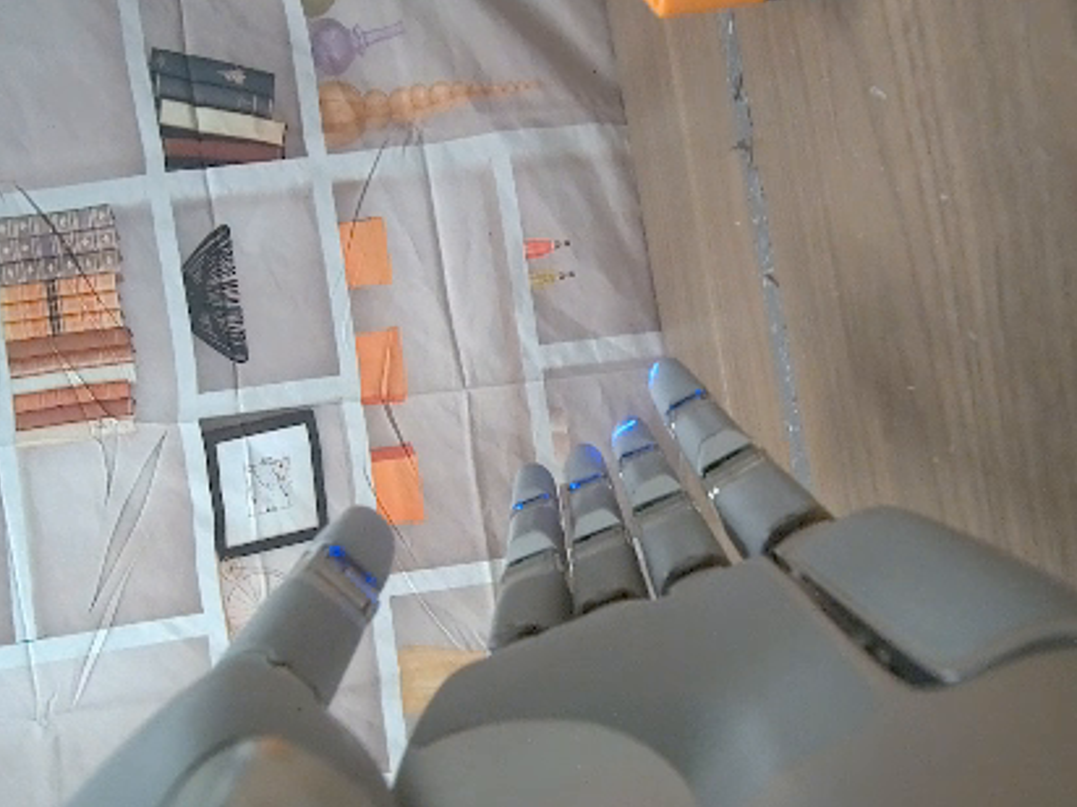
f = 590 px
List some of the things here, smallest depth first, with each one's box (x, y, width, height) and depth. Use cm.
1. orange plastic object: [371, 444, 52, 81], 51.2 cm
2. orange plastic object: [356, 326, 52, 79], 51.4 cm
3. orange plastic object: [340, 217, 52, 73], 51.7 cm

